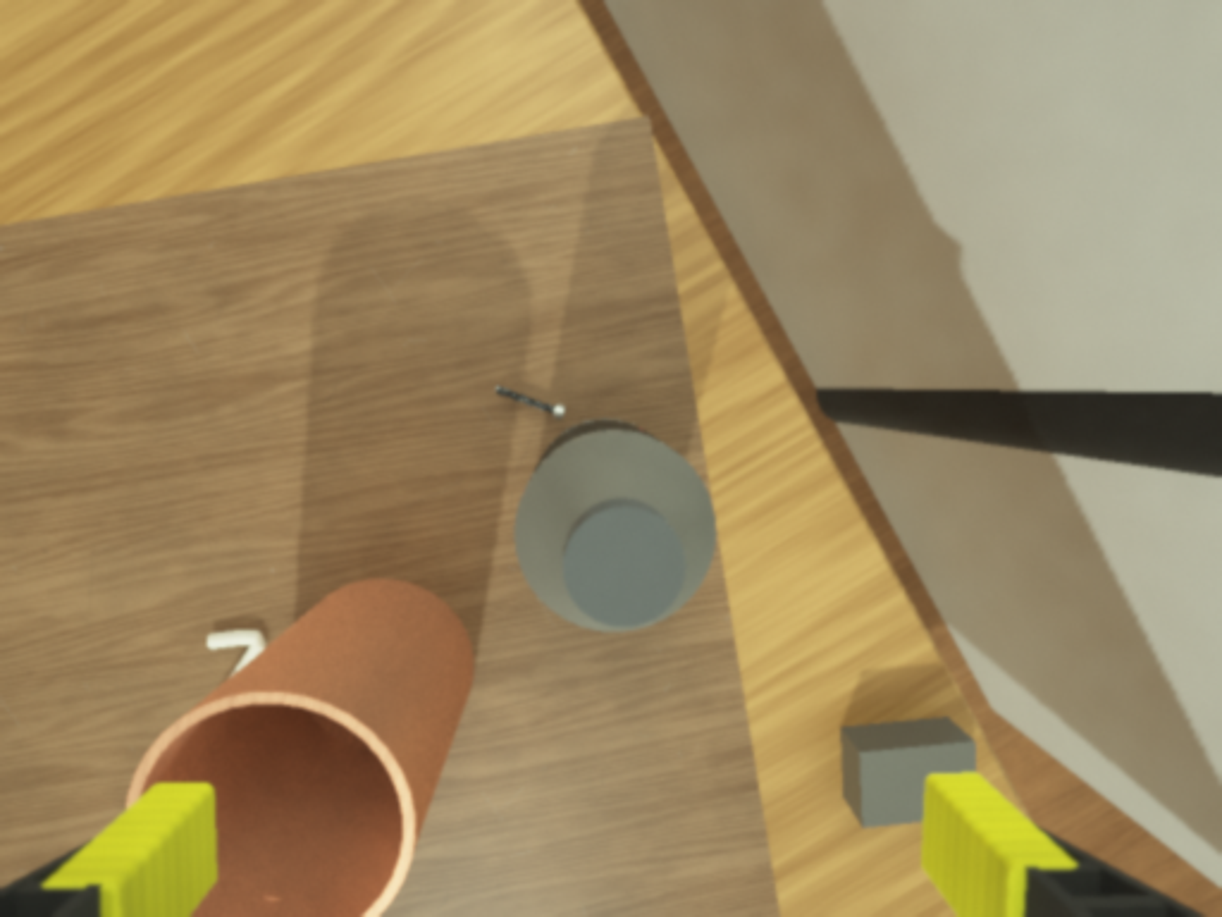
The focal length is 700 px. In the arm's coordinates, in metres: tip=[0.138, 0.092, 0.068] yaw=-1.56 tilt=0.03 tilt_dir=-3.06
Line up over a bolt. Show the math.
Bolt: pixel (528, 399)
Going straight down, the gripper lands at: (578, 609)
Gap right in the picture ≈ -0.021 m
Gap up in the picture ≈ 0.057 m
Picture right, in the arm's axes = (cos(yaw), sin(yaw)) = (cos(-1.56), sin(-1.56)) = (0.011, -1.000)
Picture up, in the arm's axes = (-sin(yaw), cos(yaw)) = (1.000, 0.011)
Move = gap right × picture right + gap up × picture up = -0.021 × (0.011, -1.000) + 0.057 × (1.000, 0.011) = (0.057, 0.022) m
Target = tip + move = (0.138, 0.092) + (0.057, 0.022) = (0.195, 0.114) m
Distance to move = √(0.057² + 0.022²) = 0.061 m
Already lined up (within 0.02 m)? 0.061 ≥ 0.02, so no
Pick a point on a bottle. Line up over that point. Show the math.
Bottle: pixel (616, 538)
Going straight down, the gripper lands at: (578, 609)
Gap right in the picture ≈ 0.009 m
Gap up in the picture ≈ 0.027 m
Picture right, in the arm's axes = (cos(yaw), sin(yaw)) = (cos(-1.56), sin(-1.56)) = (0.011, -1.000)
Picture up, in the arm's axes = (-sin(yaw), cos(yaw)) = (1.000, 0.011)
Move = gap right × picture right + gap up × picture up = 0.009 × (0.011, -1.000) + 0.027 × (1.000, 0.011) = (0.027, -0.009) m
Target = tip + move = (0.138, 0.092) + (0.027, -0.009) = (0.165, 0.083) m
Distance to move = √(0.027² + (-0.009)²) = 0.028 m
Already lined up (within 0.02 m)? 0.028 ≥ 0.02, so no
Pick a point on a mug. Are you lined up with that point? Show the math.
Mug: pixel (309, 770)
Going straight down, the gripper lands at: (578, 609)
Gap right in the picture ≈ -0.104 m
Gap up in the picture ≈ -0.086 m
Picture right, in the arm's axes = (cos(yaw), sin(yaw)) = (cos(-1.56), sin(-1.56)) = (0.011, -1.000)
Picture up, in the arm's axes = (-sin(yaw), cos(yaw)) = (1.000, 0.011)
Move = gap right × picture right + gap up × picture up = -0.104 × (0.011, -1.000) + (-0.086) × (1.000, 0.011) = (-0.087, 0.103) m
Target = tip + move = (0.138, 0.092) + (-0.087, 0.103) = (0.051, 0.195) m
Distance to move = √((-0.087)² + 0.103²) = 0.135 m
Lined up (within 0.02 m)? 0.135 ≥ 0.02, so no
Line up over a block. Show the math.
Block: pixel (898, 765)
Going straight down, the gripper lands at: (578, 609)
Gap right in the picture ≈ 0.134 m
Gap up in the picture ≈ -0.092 m
Picture right, in the arm's axes = (cos(yaw), sin(yaw)) = (cos(-1.56), sin(-1.56)) = (0.011, -1.000)
Picture up, in the arm's axes = (-sin(yaw), cos(yaw)) = (1.000, 0.011)
Move = gap right × picture right + gap up × picture up = 0.134 × (0.011, -1.000) + (-0.092) × (1.000, 0.011) = (-0.091, -0.135) m
Target = tip + move = (0.138, 0.092) + (-0.091, -0.135) = (0.047, -0.043) m
Distance to move = √((-0.091)² + (-0.135)²) = 0.163 m
Already lined up (within 0.02 m)? 0.163 ≥ 0.02, so no
